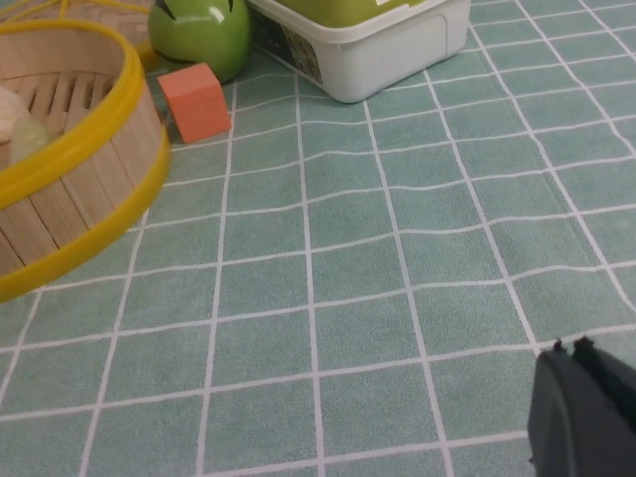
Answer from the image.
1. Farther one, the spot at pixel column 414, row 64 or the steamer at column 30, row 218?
spot at pixel column 414, row 64
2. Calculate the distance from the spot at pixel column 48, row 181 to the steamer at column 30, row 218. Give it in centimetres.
2.1
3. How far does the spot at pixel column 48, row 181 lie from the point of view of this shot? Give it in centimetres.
30.8
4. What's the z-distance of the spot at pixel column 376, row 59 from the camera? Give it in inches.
16.2
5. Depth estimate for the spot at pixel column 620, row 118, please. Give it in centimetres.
37.4
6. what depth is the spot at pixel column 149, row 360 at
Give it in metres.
0.283
